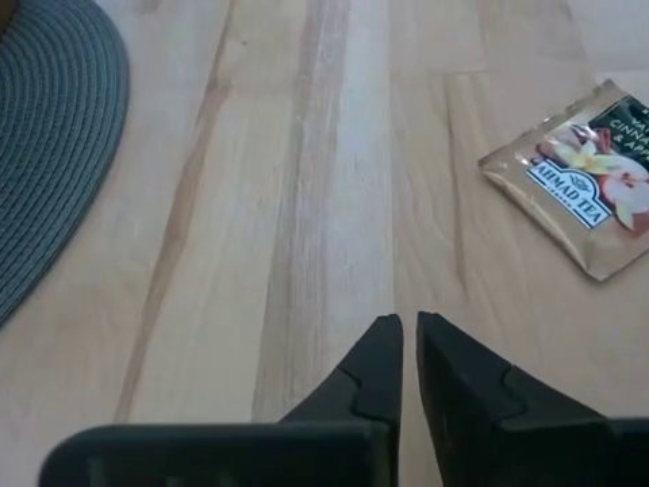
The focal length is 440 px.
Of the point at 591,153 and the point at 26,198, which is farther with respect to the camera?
the point at 26,198

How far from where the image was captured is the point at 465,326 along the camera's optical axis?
142 millimetres

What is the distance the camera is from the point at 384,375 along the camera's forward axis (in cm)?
7.1

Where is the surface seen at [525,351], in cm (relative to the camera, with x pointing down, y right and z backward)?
(3.4, 6.4, -13.4)

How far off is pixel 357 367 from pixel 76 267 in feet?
0.50

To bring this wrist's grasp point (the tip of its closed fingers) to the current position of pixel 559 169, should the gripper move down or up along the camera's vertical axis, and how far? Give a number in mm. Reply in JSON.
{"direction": "up", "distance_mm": 48}

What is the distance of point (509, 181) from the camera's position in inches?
6.40

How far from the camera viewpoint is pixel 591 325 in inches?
5.26

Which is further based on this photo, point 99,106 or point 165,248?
point 99,106

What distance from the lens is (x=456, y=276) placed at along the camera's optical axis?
15.1 cm

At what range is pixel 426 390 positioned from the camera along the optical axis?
0.299 ft

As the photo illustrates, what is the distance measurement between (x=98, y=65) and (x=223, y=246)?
150 millimetres

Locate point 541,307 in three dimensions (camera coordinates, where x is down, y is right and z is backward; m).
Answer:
(0.021, 0.073, -0.140)

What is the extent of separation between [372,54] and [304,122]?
54 millimetres

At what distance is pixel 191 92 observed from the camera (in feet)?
0.75

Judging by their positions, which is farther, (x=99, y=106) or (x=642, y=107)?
(x=99, y=106)

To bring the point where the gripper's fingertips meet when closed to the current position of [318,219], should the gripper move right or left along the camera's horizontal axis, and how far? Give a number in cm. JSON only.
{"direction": "left", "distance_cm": 2.2}

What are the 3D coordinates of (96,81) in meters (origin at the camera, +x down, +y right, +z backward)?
(-0.086, -0.120, -0.244)

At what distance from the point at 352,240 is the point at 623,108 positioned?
125 mm

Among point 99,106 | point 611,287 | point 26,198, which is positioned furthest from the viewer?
point 99,106

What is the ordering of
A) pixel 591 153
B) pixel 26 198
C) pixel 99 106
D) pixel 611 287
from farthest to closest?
pixel 99 106 → pixel 26 198 → pixel 591 153 → pixel 611 287

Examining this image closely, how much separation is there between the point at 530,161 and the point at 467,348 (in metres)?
0.11

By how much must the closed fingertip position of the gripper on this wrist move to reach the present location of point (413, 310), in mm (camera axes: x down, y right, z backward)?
(3, 11, -40)

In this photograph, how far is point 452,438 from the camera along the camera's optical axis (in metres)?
0.07

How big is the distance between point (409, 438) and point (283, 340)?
0.05 m

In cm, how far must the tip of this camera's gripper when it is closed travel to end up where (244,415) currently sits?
6.6

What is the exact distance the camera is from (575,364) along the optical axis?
0.13 metres
